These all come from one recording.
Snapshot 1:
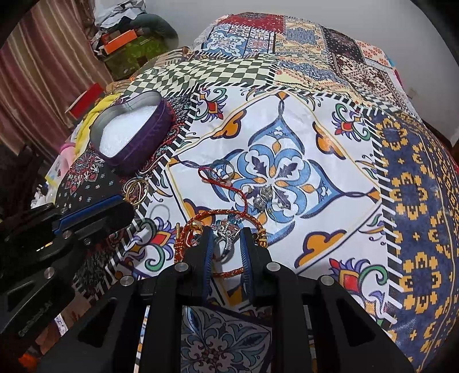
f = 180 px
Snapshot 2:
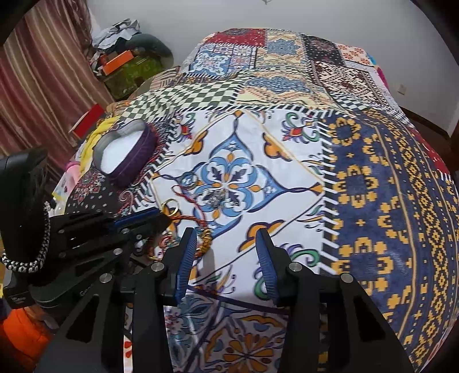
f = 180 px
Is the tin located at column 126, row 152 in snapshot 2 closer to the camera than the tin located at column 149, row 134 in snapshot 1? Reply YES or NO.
NO
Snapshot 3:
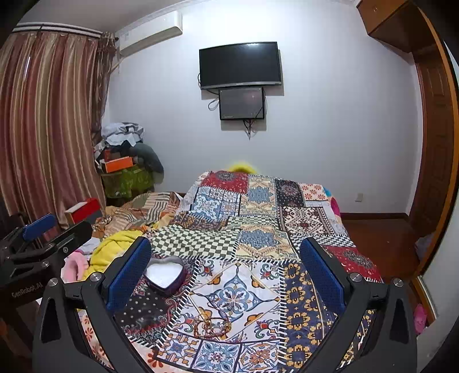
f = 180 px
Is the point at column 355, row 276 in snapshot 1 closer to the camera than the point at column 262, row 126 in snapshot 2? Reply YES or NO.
YES
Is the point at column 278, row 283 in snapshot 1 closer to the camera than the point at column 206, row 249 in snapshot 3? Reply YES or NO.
YES
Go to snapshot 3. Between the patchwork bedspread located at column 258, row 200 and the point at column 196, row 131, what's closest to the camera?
patchwork bedspread located at column 258, row 200
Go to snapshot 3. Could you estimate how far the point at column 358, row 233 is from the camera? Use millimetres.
1311
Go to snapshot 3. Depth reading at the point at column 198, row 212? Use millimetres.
739
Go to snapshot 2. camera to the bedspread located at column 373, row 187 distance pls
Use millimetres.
104
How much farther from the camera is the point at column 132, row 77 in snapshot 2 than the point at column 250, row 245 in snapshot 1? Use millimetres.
1046
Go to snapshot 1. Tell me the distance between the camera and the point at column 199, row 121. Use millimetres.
180
